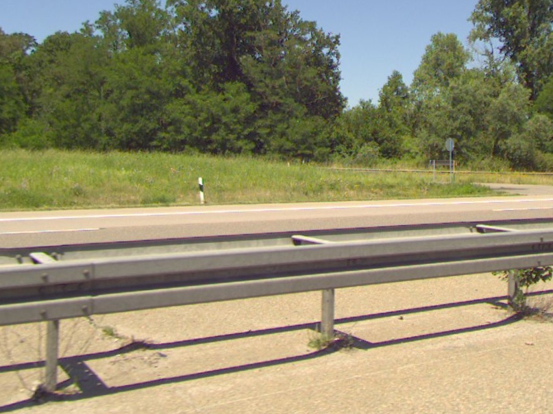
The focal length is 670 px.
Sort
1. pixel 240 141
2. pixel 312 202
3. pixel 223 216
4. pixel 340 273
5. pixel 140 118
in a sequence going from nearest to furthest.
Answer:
pixel 340 273
pixel 223 216
pixel 312 202
pixel 240 141
pixel 140 118

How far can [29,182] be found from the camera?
26503 mm

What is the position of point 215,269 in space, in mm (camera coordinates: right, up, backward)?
(-385, -376, -4313)

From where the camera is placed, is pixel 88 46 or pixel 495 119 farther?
pixel 88 46

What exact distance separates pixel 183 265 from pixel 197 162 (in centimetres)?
3092

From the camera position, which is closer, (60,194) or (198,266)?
(198,266)

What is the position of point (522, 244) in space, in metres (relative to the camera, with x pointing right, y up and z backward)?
(2.10, -0.31, -5.77)

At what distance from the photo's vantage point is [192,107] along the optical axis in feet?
247

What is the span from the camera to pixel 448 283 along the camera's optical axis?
7297 mm

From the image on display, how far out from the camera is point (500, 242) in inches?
221

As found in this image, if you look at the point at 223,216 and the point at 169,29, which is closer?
the point at 223,216

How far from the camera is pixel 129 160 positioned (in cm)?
3296

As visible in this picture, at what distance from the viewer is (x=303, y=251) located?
453cm

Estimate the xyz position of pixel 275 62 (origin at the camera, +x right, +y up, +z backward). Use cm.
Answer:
(-9, 1630, -7804)

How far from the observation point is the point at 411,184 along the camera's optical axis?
33973mm

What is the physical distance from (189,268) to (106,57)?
259ft

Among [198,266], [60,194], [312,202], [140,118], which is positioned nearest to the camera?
[198,266]

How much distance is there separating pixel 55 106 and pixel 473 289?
76.8m

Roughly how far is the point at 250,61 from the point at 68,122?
71.3 ft

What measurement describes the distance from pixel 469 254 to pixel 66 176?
83.1ft

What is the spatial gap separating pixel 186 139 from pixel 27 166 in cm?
4583

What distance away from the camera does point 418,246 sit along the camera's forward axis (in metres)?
5.08

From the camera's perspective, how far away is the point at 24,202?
21.0m
